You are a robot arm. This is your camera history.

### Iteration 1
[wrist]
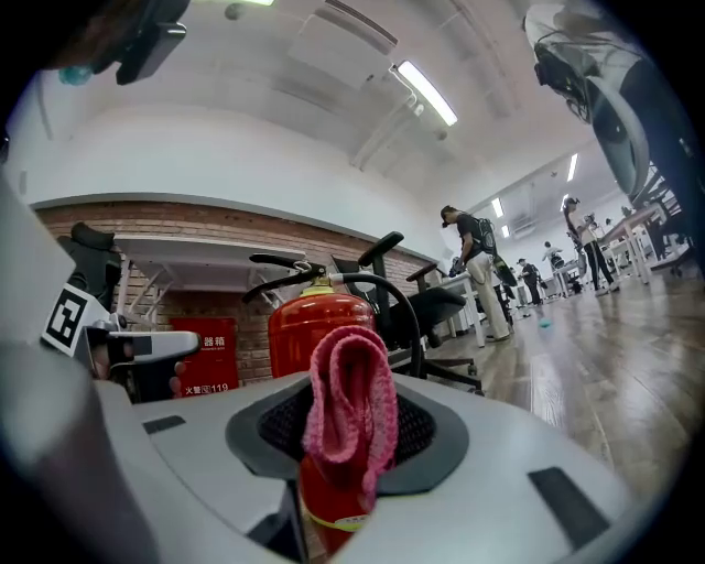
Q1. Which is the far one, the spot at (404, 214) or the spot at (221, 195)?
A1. the spot at (404, 214)

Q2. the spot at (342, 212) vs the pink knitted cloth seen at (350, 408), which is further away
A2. the spot at (342, 212)

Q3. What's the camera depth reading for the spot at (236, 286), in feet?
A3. about 2.8ft

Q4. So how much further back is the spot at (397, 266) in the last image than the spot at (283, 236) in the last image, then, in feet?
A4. about 2.5ft


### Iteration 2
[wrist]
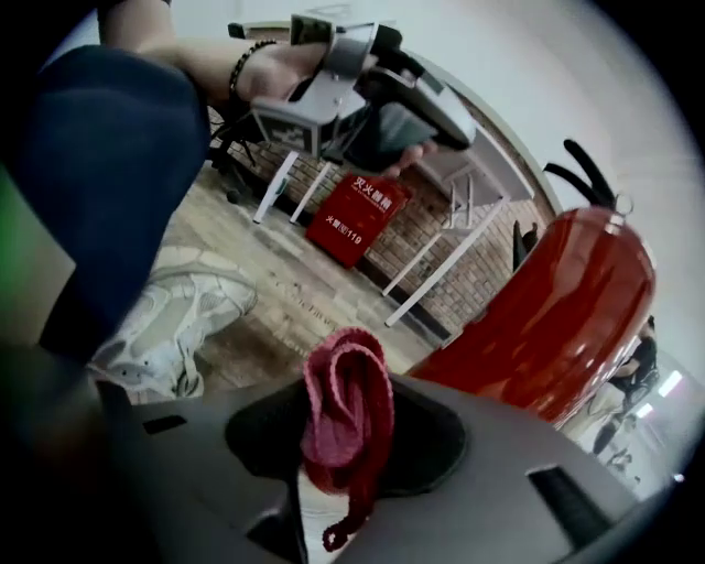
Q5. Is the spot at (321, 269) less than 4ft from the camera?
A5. yes

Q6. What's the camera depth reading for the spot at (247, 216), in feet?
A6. about 2.0ft

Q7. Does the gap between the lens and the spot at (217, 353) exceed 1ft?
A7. no

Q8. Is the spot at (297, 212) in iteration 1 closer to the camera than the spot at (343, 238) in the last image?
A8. no

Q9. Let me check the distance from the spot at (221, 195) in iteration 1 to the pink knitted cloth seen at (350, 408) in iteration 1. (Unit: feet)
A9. about 5.1ft

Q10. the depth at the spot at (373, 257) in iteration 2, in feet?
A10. about 3.5ft

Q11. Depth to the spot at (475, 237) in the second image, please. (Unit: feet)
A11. about 1.7ft

